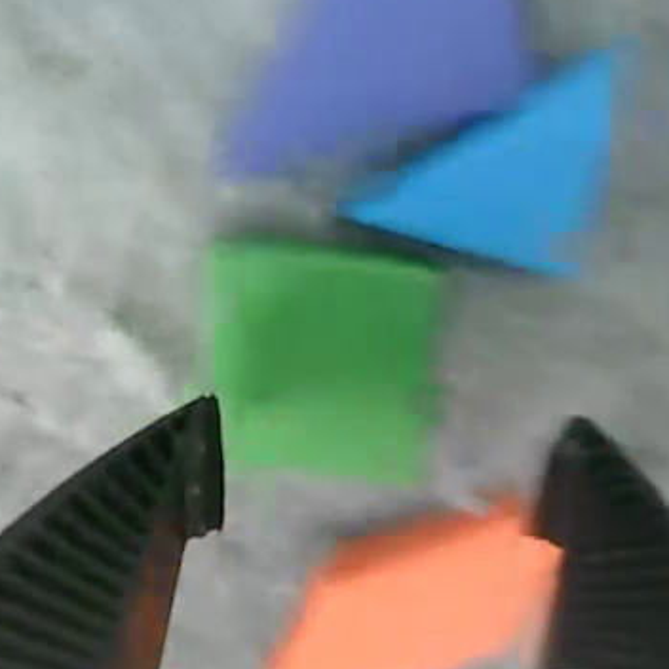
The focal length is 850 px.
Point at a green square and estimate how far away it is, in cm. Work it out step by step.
Position in the image: (318, 352)
Opposite edges: (314, 474), (330, 244)
Span in the image = √((330 - 314)² + (474 - 244)²) = 231 px
True span ≈ 3.7 cm
Depth = focal length × true span / span in the image = 850 × 3.7 / 231 = 13.6 cm
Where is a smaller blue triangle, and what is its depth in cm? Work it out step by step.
Position in the image: (504, 179)
Opposite edges: (474, 130), (560, 273)
Span in the image = √((560 - 474)² + (273 - 130)²) = 167 px
True span ≈ 2.6 cm
Depth = focal length × true span / span in the image = 850 × 2.6 / 167 = 13.2 cm
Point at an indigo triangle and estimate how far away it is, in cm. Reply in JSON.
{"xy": [400, 37], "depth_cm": 12.2}
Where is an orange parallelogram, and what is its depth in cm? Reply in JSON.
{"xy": [400, 607], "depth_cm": 14.5}
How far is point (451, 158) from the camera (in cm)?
12.6
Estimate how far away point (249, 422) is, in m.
0.135
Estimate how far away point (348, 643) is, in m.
0.147
